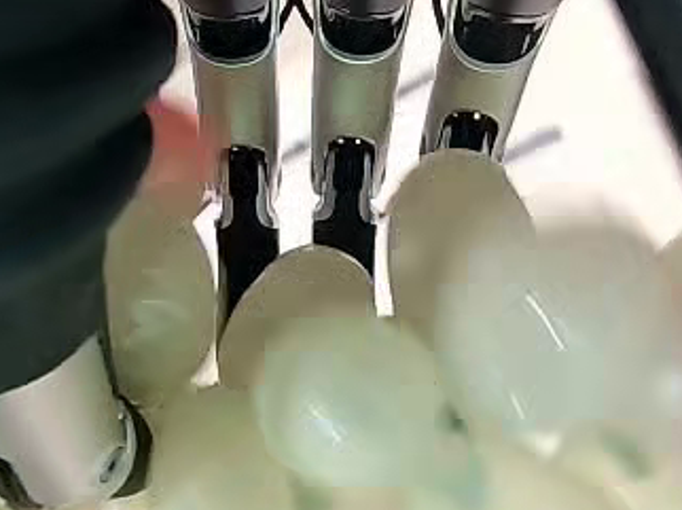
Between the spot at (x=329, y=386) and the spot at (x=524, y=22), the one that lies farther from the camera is the spot at (x=524, y=22).
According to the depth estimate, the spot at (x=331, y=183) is fifteen centimetres from the camera.
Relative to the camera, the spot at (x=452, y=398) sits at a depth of ten centimetres.
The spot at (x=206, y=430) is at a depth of ten centimetres.
